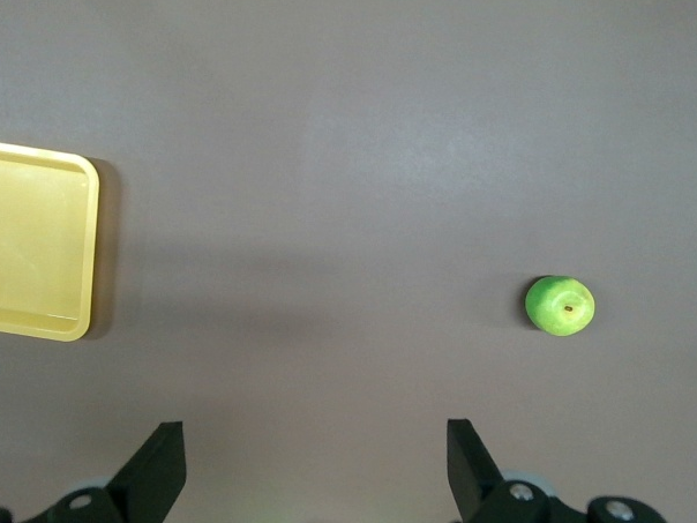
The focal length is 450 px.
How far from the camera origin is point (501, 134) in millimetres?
607

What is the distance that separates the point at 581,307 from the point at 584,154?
0.689 ft

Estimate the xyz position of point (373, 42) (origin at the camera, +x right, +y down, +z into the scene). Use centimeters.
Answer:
(3.3, -29.1, 59.3)

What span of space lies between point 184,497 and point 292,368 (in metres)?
0.280

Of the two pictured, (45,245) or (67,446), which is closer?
(45,245)

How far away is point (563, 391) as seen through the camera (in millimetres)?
658

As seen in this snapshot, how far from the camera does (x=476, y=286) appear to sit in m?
0.638

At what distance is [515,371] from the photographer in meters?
0.655

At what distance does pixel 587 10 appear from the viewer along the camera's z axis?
0.581 metres

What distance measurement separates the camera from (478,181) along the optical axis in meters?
0.617

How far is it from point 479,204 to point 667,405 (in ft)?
1.360

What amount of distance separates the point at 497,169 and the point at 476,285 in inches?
6.48

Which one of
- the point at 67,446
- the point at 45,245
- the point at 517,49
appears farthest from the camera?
the point at 67,446

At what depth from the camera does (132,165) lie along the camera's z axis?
62.3cm

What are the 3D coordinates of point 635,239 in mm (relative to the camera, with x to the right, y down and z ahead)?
(402, -31, 623)

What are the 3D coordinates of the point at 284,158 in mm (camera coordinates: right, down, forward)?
(-88, -142, 617)

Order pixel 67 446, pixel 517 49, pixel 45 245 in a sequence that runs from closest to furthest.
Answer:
pixel 517 49 < pixel 45 245 < pixel 67 446

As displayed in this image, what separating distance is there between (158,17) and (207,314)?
0.411 meters

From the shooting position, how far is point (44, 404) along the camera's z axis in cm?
68.0

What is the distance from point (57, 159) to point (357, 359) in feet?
1.650

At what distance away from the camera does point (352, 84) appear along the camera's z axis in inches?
23.68

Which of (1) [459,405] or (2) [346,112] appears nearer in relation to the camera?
(2) [346,112]
